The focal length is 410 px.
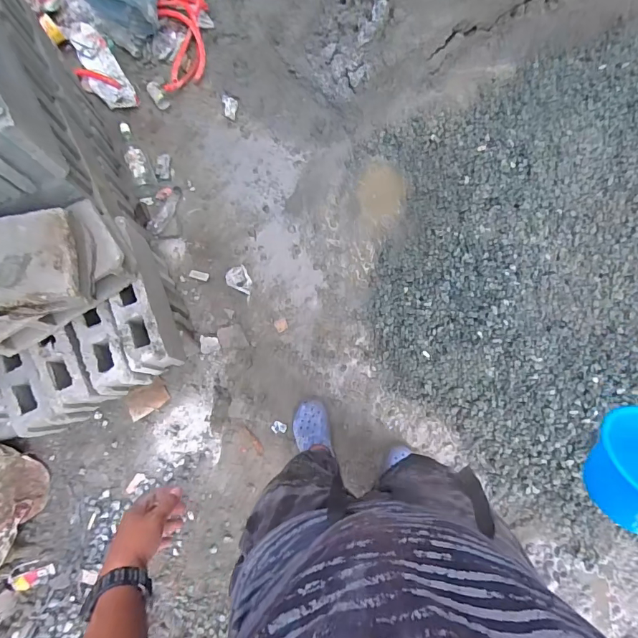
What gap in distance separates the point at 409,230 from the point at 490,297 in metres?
0.364

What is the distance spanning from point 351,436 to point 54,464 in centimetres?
91.5

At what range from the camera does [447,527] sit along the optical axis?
0.360 meters

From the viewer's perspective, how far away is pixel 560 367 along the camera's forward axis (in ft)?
4.005

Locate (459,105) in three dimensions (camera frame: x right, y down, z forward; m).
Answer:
(0.501, -0.760, 1.467)

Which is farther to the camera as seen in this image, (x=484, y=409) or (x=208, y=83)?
(x=208, y=83)

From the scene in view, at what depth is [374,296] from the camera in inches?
55.49

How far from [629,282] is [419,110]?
89.5 centimetres

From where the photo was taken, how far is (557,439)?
1.222 m

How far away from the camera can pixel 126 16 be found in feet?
4.644

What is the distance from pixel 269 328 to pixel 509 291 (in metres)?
0.766

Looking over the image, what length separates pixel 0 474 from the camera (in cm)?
120.2

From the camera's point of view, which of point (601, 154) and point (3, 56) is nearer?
point (3, 56)

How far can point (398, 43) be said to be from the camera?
1.356 meters

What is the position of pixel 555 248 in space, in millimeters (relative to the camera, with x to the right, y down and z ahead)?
(756, -226, 1321)

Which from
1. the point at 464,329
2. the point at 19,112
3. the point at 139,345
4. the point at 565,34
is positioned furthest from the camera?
the point at 565,34

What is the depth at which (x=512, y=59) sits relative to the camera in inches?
58.71

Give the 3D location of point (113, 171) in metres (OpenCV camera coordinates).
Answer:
(-0.659, -0.473, 1.325)

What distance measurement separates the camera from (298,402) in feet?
4.476

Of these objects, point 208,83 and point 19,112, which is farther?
point 208,83

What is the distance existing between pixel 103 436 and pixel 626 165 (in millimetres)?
1882

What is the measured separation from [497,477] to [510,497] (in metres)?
0.074

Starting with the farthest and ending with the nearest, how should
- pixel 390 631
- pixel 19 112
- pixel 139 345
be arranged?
1. pixel 139 345
2. pixel 19 112
3. pixel 390 631
